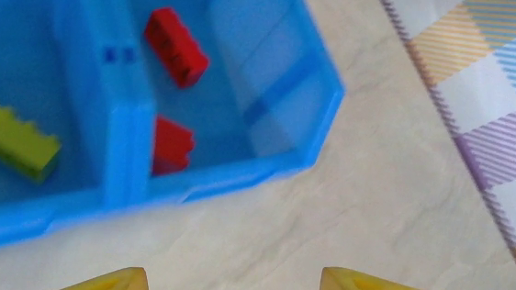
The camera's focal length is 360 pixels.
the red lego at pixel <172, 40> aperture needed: 1.4 in
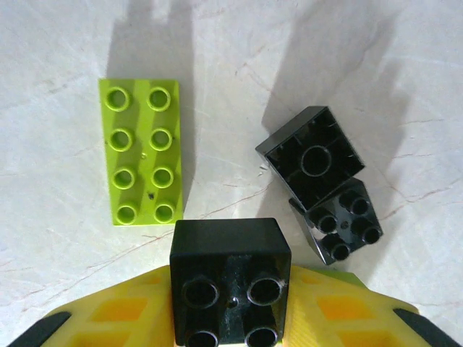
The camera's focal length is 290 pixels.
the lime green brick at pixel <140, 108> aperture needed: 1.2 in
